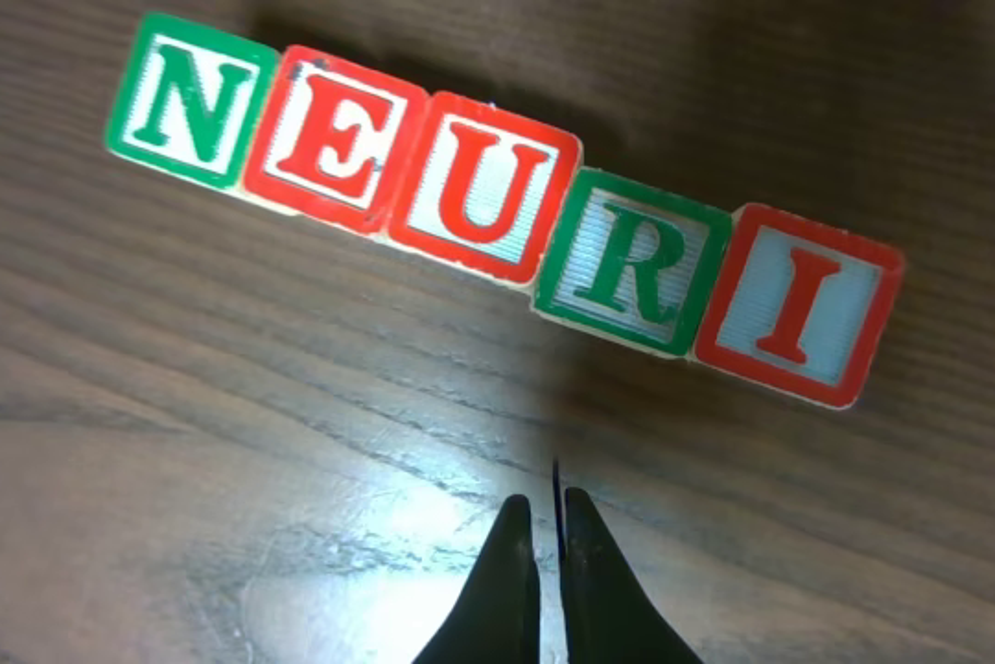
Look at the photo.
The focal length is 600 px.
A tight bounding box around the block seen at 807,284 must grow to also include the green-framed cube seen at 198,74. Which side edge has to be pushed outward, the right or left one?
Left
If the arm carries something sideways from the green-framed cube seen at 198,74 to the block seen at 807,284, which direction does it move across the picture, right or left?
Right
